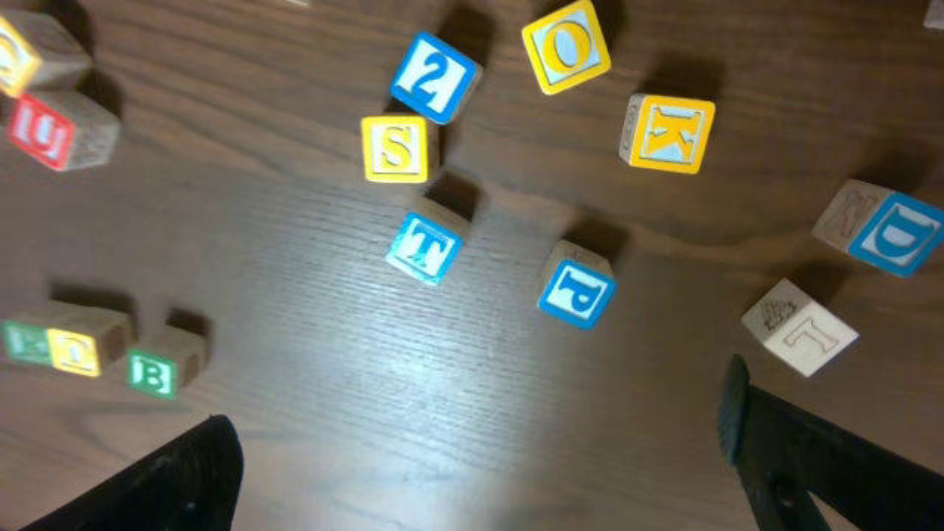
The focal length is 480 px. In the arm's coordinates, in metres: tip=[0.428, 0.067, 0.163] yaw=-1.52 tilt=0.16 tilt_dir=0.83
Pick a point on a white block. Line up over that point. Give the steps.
White block: pixel (795, 326)
Where the gripper would land: (506, 229)
Offset right in the image ≈ 0.142 m
Offset up in the image ≈ -0.037 m
Image right, in the arm's axes = (cos(yaw), sin(yaw)) = (cos(-1.52), sin(-1.52)) = (0.051, -0.999)
Image up, in the arm's axes = (-sin(yaw), cos(yaw)) = (0.999, 0.051)
Move = offset right * image right + offset up * image up = 0.142 * (0.051, -0.999) + (-0.037) * (0.999, 0.051) = (-0.030, -0.144) m
Target = tip + move = (0.428, 0.067) + (-0.030, -0.144) = (0.398, -0.077) m
Length of the move = sqrt((-0.030)^2 + (-0.144)^2) = 0.147 m
Lined up before the move (within 0.02 m)? 0.147 >= 0.02, so no
